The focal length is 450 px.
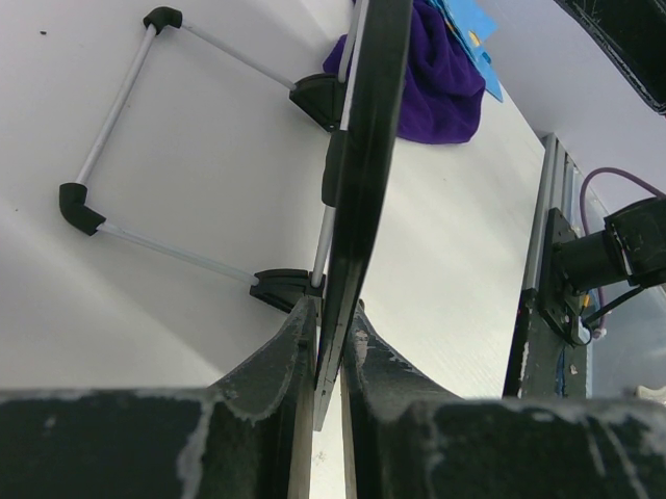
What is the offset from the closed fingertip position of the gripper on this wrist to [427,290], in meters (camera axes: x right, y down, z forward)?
(0.078, 0.014, 0.217)

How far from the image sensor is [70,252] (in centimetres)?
19.9

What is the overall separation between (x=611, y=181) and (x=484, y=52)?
327mm

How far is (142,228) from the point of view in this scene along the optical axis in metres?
0.225

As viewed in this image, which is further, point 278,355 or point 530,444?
point 278,355

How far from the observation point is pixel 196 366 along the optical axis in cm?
21.9

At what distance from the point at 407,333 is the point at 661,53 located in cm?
22.0

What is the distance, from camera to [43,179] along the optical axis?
201 mm

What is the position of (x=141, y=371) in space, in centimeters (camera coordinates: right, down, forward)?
(-8.6, 5.5, 20.1)

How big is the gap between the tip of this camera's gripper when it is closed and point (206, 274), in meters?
0.112

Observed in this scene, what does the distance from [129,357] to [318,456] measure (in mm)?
139

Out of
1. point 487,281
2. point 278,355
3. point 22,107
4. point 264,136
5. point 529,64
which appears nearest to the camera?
point 278,355

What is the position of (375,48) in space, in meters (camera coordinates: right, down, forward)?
(0.006, -0.028, 0.062)

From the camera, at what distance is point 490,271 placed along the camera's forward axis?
44.7cm

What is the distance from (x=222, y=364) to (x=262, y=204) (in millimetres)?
103

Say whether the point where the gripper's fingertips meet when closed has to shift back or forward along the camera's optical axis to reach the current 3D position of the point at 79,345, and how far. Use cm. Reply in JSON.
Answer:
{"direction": "forward", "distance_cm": 3.9}

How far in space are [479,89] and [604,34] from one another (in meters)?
0.307

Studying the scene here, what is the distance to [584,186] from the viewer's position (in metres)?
0.728

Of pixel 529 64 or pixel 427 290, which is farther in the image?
pixel 529 64

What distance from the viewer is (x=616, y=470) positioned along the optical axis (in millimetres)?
31

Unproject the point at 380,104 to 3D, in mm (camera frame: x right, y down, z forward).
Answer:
(7, -21, 64)

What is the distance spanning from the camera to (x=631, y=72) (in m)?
0.210

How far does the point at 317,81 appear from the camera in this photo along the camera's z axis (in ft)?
1.039

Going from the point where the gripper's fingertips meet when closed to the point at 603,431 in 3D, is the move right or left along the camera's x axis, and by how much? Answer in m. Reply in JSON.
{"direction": "right", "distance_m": 0.022}

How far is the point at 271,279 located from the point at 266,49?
184 mm

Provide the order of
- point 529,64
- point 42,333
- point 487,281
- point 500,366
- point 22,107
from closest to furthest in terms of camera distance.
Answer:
1. point 42,333
2. point 22,107
3. point 500,366
4. point 487,281
5. point 529,64

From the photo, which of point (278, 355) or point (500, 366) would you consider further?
point (500, 366)
